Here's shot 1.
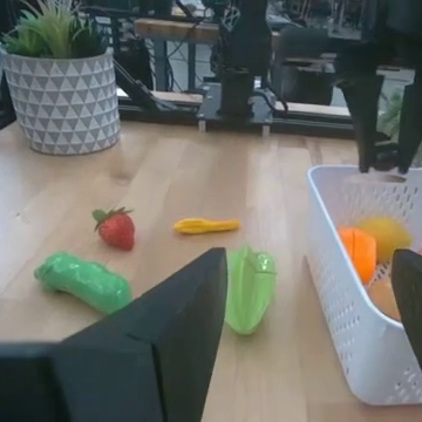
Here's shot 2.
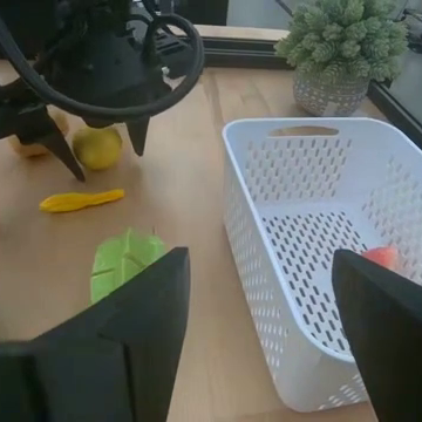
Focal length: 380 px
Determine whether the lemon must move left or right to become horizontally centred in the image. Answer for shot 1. left
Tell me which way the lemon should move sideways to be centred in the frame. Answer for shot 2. right
